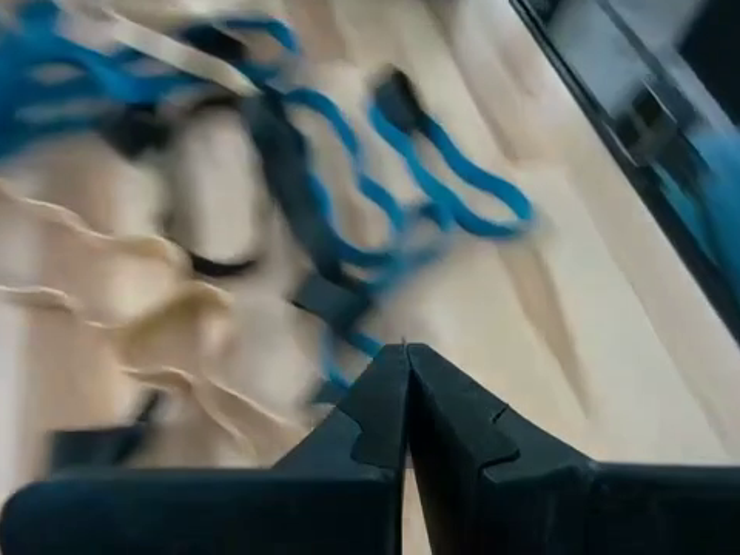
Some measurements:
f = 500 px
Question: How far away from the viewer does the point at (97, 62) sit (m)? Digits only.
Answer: 0.323

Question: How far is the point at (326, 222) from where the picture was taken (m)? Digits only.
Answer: 0.293

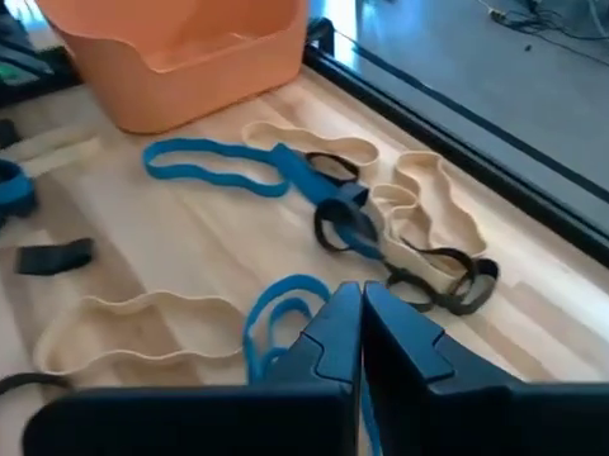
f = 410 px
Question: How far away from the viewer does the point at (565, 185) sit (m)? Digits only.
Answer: 1.695

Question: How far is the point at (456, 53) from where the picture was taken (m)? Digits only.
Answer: 2.430

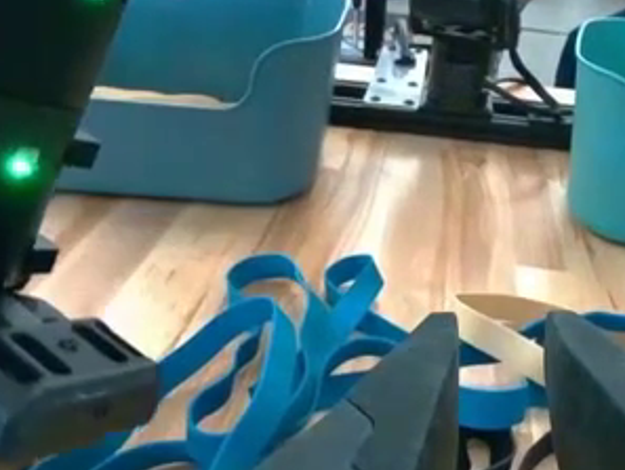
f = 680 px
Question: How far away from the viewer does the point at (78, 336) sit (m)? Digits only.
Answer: 0.221

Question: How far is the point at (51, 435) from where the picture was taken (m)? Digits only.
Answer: 0.193

